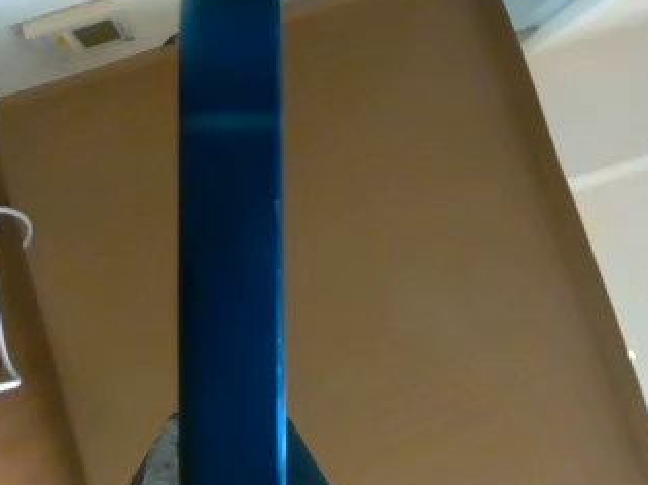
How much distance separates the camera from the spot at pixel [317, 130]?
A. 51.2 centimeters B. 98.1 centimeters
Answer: B.
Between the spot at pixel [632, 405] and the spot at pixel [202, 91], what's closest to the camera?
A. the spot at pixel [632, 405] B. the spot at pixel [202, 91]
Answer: B.
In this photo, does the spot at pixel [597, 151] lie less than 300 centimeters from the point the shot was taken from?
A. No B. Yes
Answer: B.
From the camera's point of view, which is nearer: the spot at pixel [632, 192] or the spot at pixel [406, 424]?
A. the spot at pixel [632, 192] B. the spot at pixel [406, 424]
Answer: B.
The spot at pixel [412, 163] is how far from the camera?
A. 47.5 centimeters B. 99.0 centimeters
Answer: B.
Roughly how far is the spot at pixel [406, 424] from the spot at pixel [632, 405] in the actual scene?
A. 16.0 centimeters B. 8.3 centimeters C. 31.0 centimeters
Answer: C.
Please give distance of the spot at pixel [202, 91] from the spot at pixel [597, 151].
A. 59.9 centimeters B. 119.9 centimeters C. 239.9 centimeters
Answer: C.
